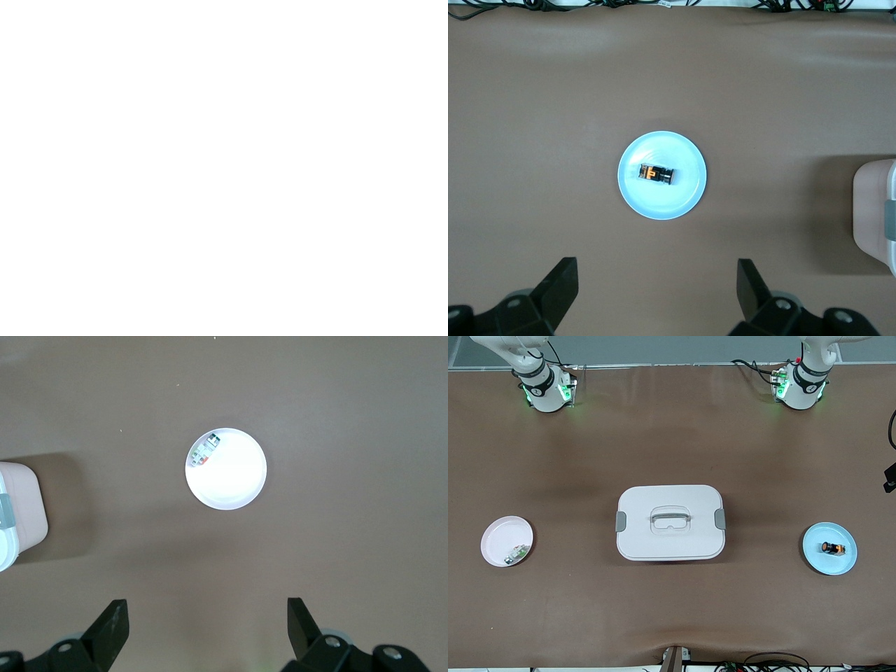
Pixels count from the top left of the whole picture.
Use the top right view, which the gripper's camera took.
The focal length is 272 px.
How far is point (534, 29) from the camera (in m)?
0.590
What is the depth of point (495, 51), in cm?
59.2
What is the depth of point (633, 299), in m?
0.588
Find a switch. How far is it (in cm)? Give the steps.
Pixel: (657, 174)
Opposite edges: (640, 170), (671, 176)
Span in pixels = sqrt((671 - 640)^2 + (176 - 170)^2) = 32 px
Actual span ≈ 6.5 cm
Distance from the camera = focal length * actual span / span in pixels = 272 * 6.5 / 32 = 55.2 cm
